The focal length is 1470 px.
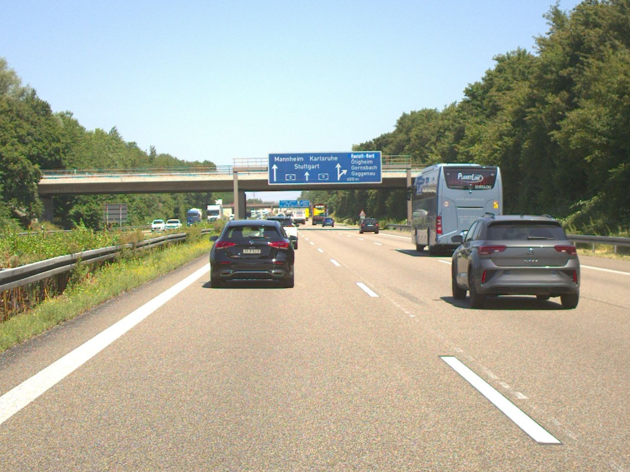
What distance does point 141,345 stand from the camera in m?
17.3

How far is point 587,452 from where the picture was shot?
9658mm

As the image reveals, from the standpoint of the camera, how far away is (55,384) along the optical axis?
43.2ft

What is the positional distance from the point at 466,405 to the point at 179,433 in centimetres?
280

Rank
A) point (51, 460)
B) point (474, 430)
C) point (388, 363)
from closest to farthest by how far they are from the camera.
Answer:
1. point (51, 460)
2. point (474, 430)
3. point (388, 363)

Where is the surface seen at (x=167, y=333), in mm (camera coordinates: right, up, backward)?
(-1915, -1262, -19056)

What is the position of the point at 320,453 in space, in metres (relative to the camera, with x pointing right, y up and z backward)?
(0.04, -1.40, -9.54)

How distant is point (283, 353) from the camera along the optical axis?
16253 mm

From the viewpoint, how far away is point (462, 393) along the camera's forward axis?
12.7 metres

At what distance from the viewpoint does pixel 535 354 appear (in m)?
16.4

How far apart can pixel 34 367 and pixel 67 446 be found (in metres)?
5.15

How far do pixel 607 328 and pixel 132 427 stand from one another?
1116 cm

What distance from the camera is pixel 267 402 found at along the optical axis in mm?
11994

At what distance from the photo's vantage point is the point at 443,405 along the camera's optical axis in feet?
39.0

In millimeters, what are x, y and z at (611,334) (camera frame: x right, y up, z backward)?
(3916, -1289, -19408)

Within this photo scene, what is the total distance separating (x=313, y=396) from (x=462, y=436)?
2531 mm

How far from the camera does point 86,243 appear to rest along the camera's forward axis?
95.2 feet

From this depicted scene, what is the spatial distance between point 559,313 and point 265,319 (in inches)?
198

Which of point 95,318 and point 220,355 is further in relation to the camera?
point 95,318

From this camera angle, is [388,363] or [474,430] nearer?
[474,430]

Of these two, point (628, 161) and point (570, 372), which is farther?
point (628, 161)

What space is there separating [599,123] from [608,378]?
209 feet

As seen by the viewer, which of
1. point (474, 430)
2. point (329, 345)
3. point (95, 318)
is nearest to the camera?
point (474, 430)
